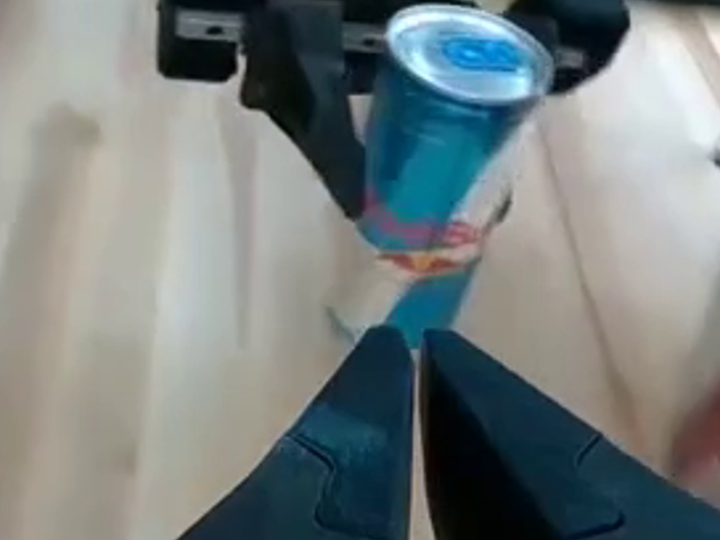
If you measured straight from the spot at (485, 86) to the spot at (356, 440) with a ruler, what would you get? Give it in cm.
Roughly 19.2 centimeters.
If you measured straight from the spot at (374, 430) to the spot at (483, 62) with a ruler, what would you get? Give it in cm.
Roughly 19.9 centimeters.
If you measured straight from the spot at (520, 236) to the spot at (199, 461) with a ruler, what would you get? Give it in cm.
Roughly 22.8 centimeters.
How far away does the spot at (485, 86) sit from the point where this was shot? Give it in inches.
Roughly 9.9 inches.
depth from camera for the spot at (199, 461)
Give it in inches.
Looks like 15.2 inches.
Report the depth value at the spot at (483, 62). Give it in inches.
Looks like 10.1 inches.
